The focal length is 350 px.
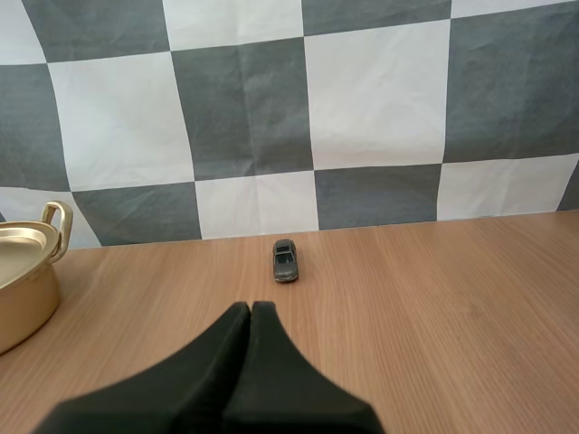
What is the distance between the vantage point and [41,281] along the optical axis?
1.054 ft

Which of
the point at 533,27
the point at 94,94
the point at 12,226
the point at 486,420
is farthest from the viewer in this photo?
the point at 94,94

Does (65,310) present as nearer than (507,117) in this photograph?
Yes

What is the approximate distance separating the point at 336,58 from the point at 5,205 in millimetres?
496

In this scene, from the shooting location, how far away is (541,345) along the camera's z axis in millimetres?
275

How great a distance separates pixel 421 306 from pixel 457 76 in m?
0.257

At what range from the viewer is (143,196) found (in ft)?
1.504

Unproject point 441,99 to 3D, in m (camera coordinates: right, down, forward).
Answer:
(0.171, -0.139, 0.399)

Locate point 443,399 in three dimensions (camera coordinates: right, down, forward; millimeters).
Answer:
(106, 125, 243)

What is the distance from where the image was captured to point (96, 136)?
43.7 cm

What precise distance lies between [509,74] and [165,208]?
43.8cm

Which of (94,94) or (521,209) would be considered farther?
(521,209)

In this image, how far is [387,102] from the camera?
0.407 metres

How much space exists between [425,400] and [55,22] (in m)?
0.530

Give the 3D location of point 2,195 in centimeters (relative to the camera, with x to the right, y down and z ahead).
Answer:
(-40.4, -3.5, 48.5)

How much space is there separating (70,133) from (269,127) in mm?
250

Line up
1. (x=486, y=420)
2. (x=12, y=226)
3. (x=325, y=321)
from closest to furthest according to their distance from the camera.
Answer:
(x=486, y=420), (x=325, y=321), (x=12, y=226)

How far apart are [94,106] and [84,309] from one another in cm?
24.4

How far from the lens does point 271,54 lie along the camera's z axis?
40.1 cm

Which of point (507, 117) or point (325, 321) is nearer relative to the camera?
point (325, 321)

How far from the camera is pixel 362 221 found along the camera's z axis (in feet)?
1.526

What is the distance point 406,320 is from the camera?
0.311 m

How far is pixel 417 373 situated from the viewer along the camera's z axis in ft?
0.859
